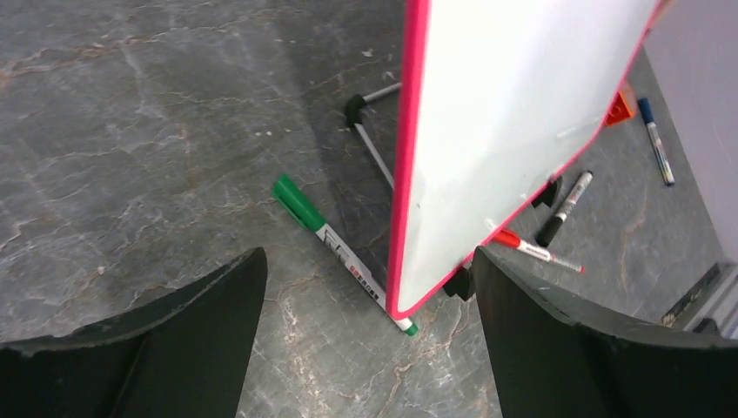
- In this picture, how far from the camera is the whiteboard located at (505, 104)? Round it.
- 8 inches.
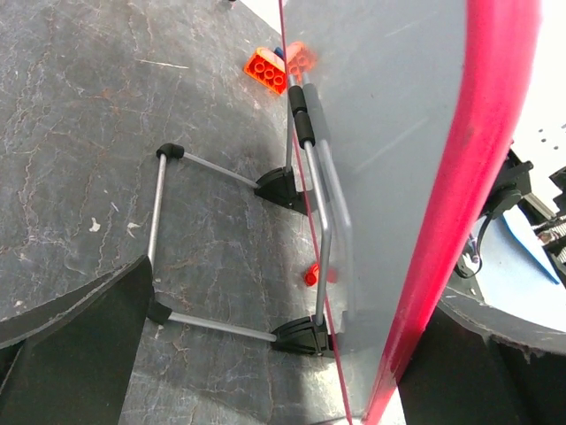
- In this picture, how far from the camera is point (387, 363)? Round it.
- 4 inches.
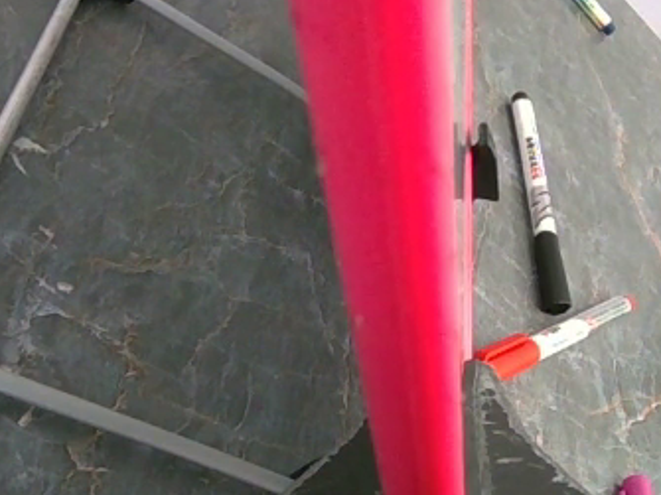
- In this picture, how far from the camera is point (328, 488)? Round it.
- 4 inches.
